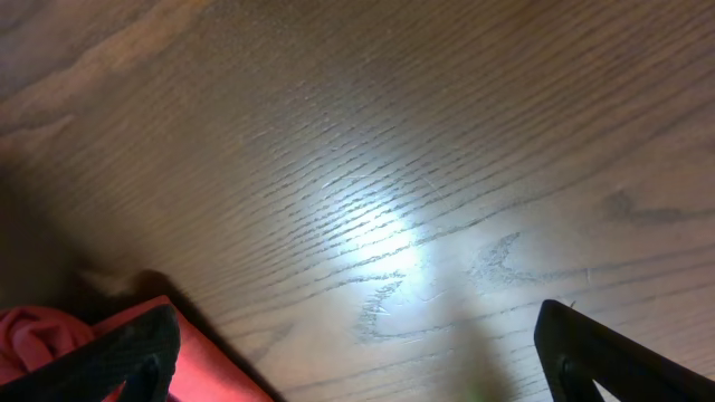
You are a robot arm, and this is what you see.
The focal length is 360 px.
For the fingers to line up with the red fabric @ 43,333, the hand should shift 20cm left.
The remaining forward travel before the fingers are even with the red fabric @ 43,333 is 10cm.
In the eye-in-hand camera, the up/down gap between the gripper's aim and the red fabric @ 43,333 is 10cm down.
